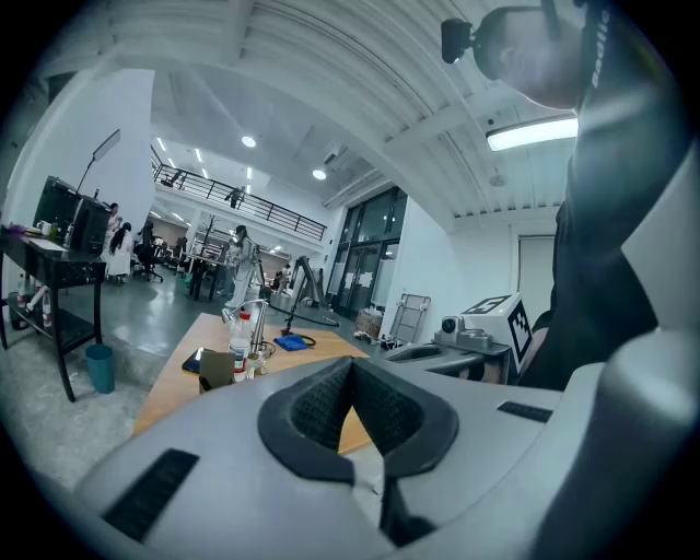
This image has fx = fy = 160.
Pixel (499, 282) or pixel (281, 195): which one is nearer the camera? pixel (499, 282)
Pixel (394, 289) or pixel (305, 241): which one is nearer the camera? pixel (394, 289)
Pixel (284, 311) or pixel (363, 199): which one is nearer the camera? pixel (284, 311)
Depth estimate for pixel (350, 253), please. about 5.90 meters
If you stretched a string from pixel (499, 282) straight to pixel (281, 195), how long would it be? about 7.13 meters
